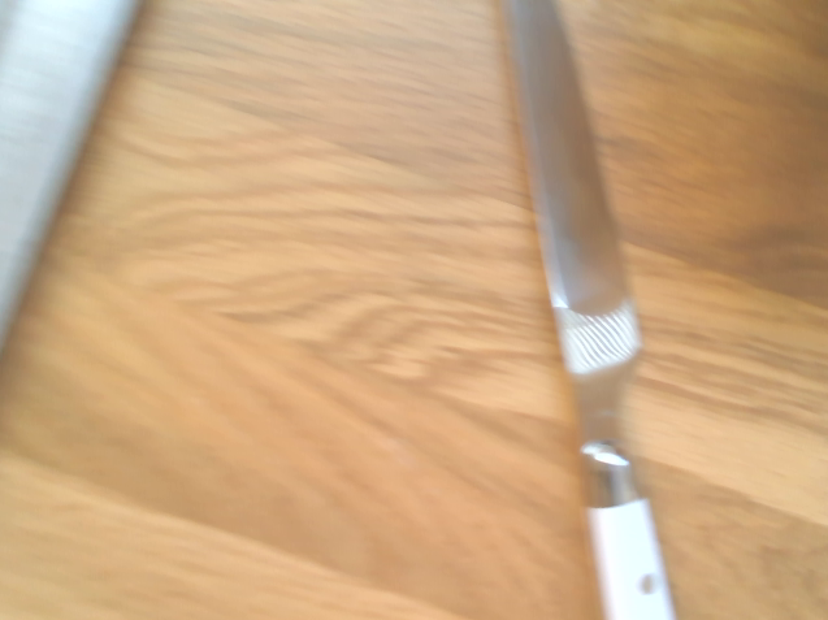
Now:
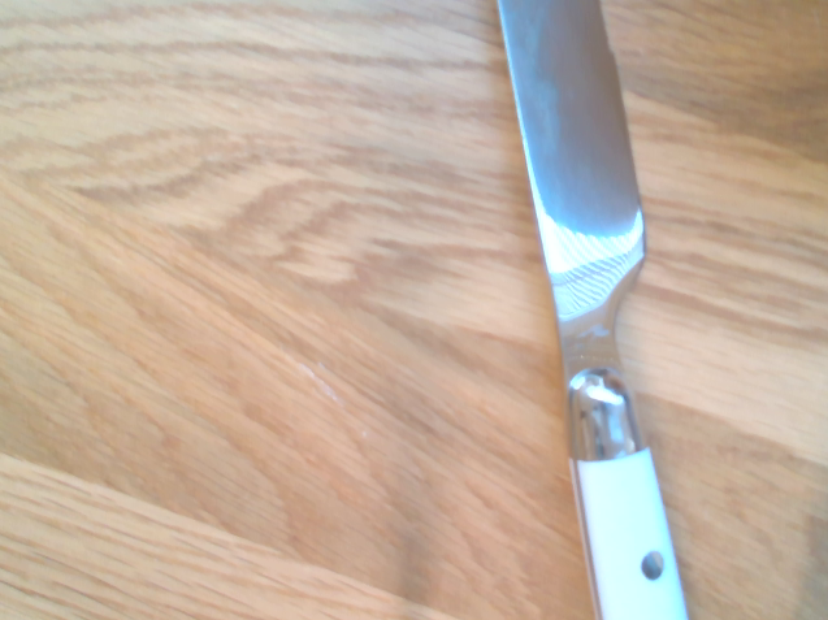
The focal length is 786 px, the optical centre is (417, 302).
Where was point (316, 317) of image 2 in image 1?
[399, 405]
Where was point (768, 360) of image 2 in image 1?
[729, 432]
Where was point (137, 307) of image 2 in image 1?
[265, 399]
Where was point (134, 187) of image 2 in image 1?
[268, 312]
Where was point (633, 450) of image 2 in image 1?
[634, 499]
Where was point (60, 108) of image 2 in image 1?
[211, 254]
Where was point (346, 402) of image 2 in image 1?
[421, 468]
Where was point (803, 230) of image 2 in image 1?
[750, 339]
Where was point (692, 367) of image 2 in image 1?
[675, 438]
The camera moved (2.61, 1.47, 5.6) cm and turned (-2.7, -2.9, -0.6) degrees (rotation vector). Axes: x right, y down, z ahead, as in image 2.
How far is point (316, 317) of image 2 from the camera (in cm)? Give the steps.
Same point in image 1: (399, 405)
Lens distortion: small
With the camera's turn undone = (399, 405) rotated by (2.7, 2.9, 0.6) degrees = (438, 368)
Parallax in x = 438 - 316 = 122 px
Pixels from centre = 438 - 417 = 21 px
Depth = (focal length × move right - pixels from centre × move ahead) / parallax = (786 × 2.61 - 21 × 5.6) / 122 = (2051.46 - 117.6) / 122 = 1933.86 / 122 = 15.9 cm
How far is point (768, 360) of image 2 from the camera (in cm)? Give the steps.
Same point in image 1: (729, 432)
Lens distortion: small
With the camera's turn undone = (729, 432) rotated by (2.7, 2.9, 0.6) degrees = (772, 400)
Parallax in y = 400 - 360 = 40 px
Pixels from centre = 400 - 302 = 98 px
Depth = (focal length × move down - pixels from centre × move ahead) / parallax = (786 × 1.47 - 98 × 5.6) / 40 = (1155.42 - 548.8) / 40 = 606.62 / 40 = 15.2 cm
